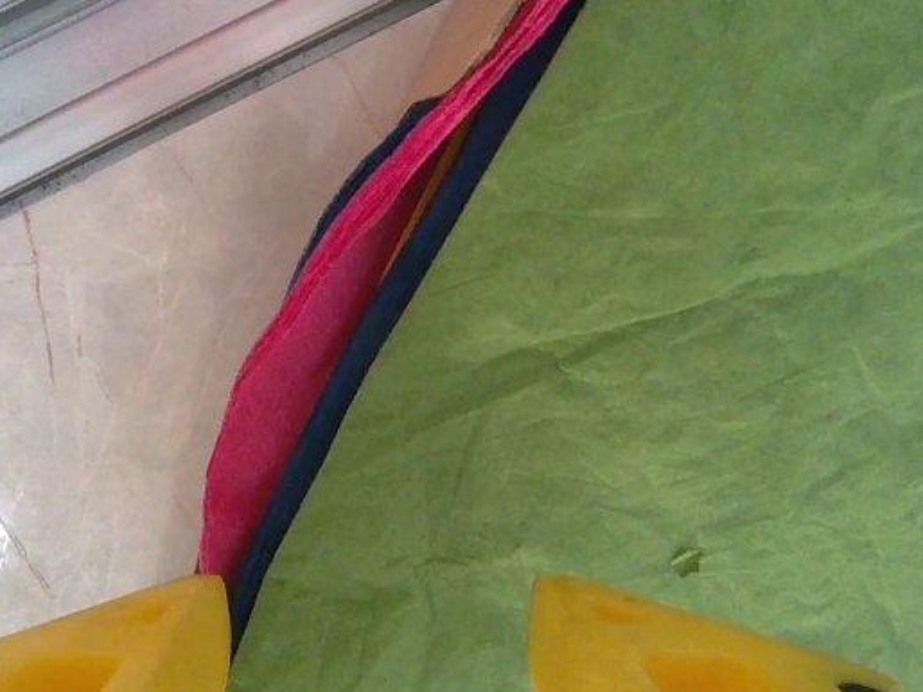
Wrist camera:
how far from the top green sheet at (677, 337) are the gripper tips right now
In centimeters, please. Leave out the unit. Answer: 5.8
